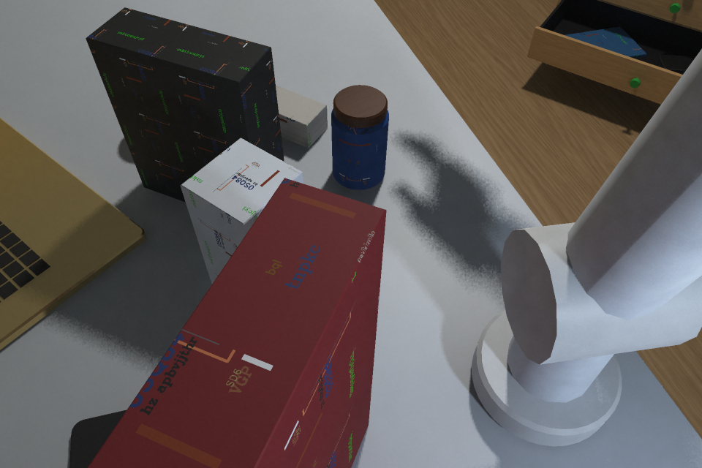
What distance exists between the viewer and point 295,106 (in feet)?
2.470

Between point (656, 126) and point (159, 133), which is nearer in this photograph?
point (656, 126)

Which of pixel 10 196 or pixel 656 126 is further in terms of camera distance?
pixel 10 196

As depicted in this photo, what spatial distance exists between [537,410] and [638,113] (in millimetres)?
1599

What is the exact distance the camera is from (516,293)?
44.9cm

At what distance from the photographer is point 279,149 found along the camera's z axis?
640 mm

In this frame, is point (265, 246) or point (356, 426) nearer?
point (265, 246)

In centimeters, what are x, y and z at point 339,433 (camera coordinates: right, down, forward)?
(-0.7, 13.2, 38.6)

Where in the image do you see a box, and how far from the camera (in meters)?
(184,94), 0.555 meters

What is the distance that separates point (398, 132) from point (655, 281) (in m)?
0.483

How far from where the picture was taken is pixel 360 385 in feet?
1.326

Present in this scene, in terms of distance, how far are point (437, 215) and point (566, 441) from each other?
0.285m

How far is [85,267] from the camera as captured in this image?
0.626 meters

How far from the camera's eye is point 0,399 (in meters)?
0.546

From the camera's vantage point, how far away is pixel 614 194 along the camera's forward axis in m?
0.330

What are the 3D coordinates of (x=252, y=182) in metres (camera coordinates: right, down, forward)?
(-0.076, -0.040, 0.454)

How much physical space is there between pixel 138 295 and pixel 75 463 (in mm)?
177

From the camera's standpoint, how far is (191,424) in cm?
22.8
